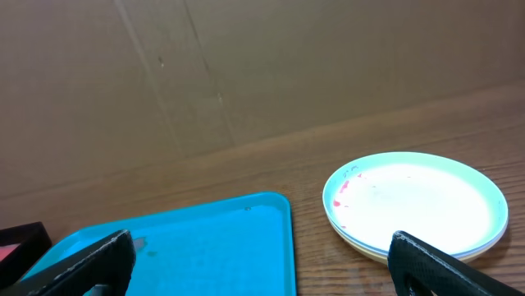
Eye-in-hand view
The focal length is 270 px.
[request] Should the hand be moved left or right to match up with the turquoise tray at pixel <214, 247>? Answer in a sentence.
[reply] The turquoise tray at pixel <214, 247> lies to the gripper's left.
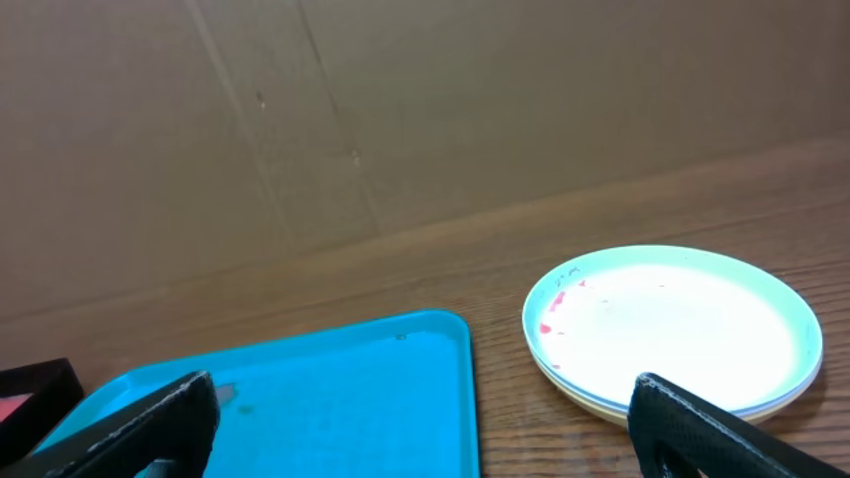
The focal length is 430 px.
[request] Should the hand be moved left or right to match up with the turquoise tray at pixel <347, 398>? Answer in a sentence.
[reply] The turquoise tray at pixel <347, 398> lies to the gripper's left.
